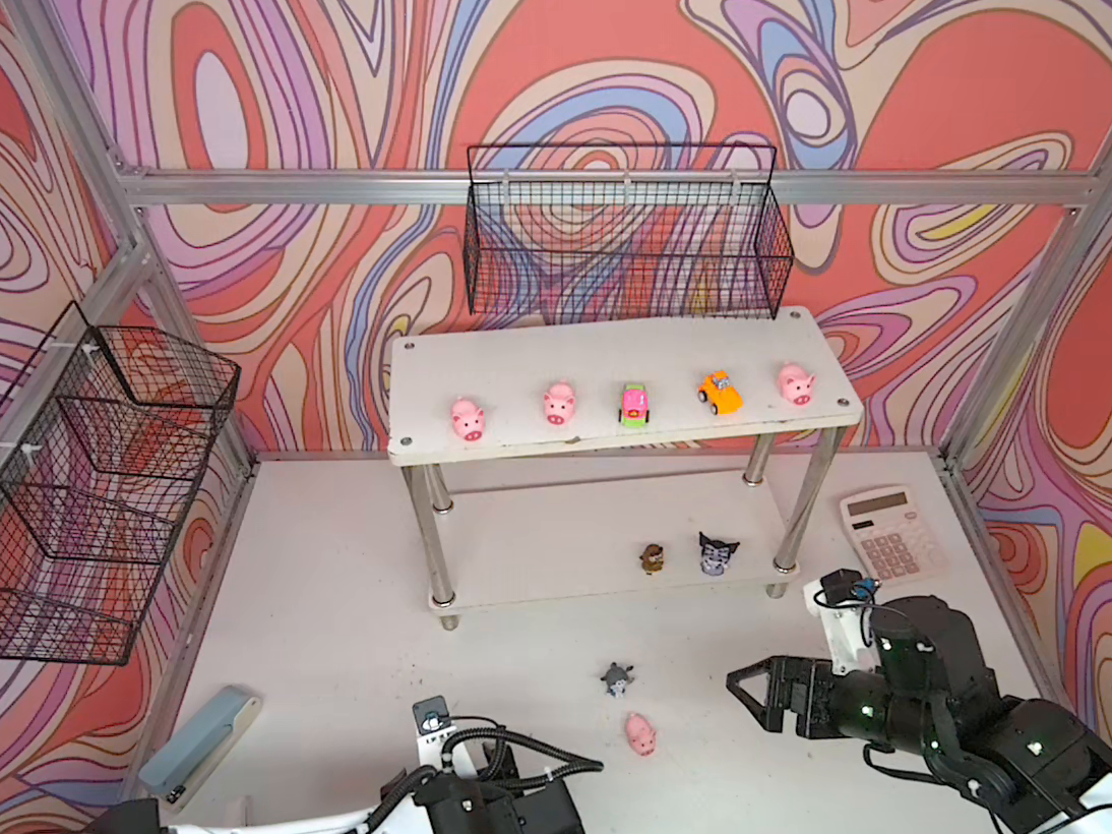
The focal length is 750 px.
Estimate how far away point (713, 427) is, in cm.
77.6
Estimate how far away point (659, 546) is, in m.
0.986
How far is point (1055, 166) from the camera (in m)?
0.914
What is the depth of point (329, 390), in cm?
117.0
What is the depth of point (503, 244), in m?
1.004
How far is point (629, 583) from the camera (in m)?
0.994
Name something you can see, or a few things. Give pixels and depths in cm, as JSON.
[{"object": "orange toy car", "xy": [715, 392], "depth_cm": 77.7}, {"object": "pink green toy car", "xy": [633, 412], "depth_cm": 74.9}, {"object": "dark purple figure toy", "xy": [716, 553], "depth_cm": 95.9}, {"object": "pink white calculator", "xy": [889, 534], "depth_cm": 110.4}, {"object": "grey stapler", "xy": [195, 753], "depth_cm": 85.6}]
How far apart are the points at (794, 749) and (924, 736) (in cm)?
38.1
